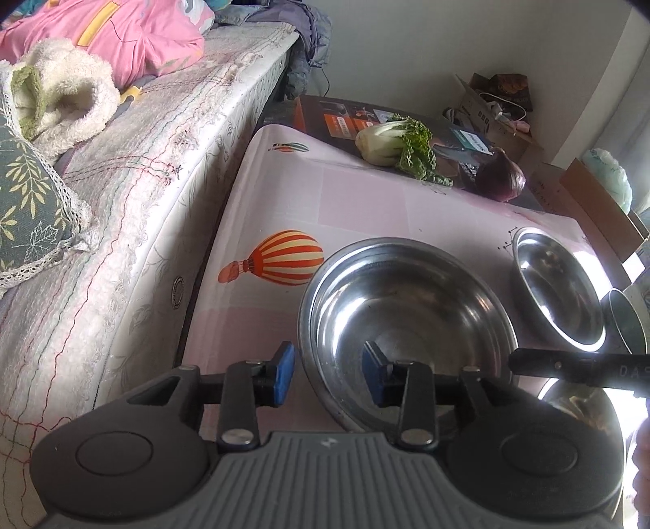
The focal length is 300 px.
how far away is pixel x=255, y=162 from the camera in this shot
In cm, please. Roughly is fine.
Estimated at 37 centimetres.
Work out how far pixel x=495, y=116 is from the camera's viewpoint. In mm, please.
Looks like 1190 millimetres.
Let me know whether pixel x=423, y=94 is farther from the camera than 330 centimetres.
No
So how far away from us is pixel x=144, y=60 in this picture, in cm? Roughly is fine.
34 centimetres or so.
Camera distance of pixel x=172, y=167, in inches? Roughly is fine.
It's roughly 10 inches from the lens.
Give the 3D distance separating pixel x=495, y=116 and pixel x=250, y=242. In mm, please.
1508 millimetres
